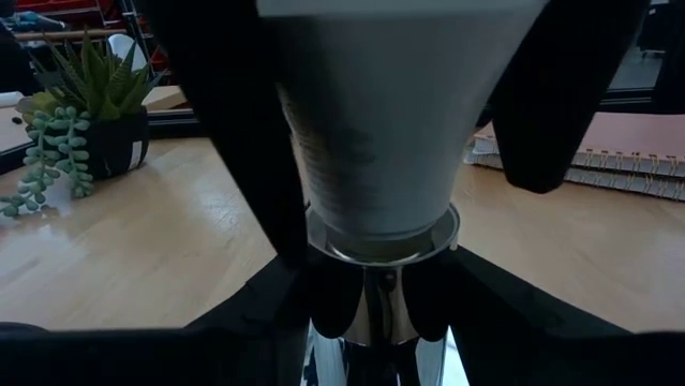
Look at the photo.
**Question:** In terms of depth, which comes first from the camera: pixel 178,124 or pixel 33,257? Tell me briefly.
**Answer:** Weighing pixel 178,124 against pixel 33,257 for camera distance, the nearer is pixel 33,257.

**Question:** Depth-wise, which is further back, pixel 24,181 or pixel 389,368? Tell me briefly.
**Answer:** For pixel 24,181 versus pixel 389,368, the deeper object is pixel 24,181.

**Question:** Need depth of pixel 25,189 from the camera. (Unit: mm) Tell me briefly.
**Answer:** Looking through the camera, pixel 25,189 is about 292 mm away.

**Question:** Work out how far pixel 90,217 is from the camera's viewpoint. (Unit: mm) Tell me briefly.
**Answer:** The distance from the camera to pixel 90,217 is 274 mm.

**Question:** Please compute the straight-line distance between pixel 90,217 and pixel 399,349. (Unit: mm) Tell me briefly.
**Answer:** The distance separating pixel 90,217 and pixel 399,349 is roughly 285 mm.

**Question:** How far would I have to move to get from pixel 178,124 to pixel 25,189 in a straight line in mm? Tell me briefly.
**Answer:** The Euclidean distance from pixel 178,124 to pixel 25,189 measures 186 mm.

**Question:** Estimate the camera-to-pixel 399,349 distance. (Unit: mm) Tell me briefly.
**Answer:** The estimated depth of pixel 399,349 from the camera is 87 mm.

